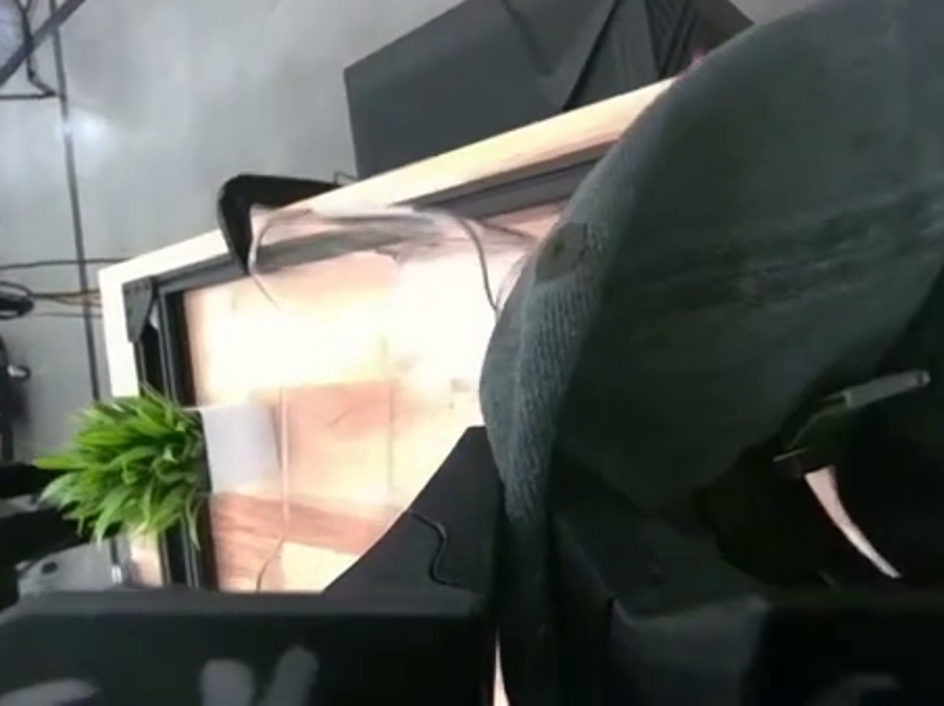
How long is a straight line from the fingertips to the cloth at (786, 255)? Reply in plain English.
The separation between the fingertips and the cloth at (786, 255) measures 5.7 cm.

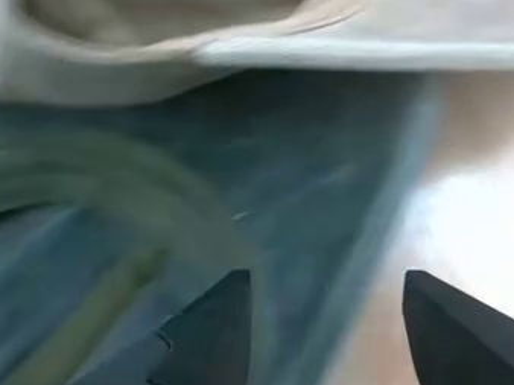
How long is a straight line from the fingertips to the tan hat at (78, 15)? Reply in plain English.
The separation between the fingertips and the tan hat measures 11.7 cm.

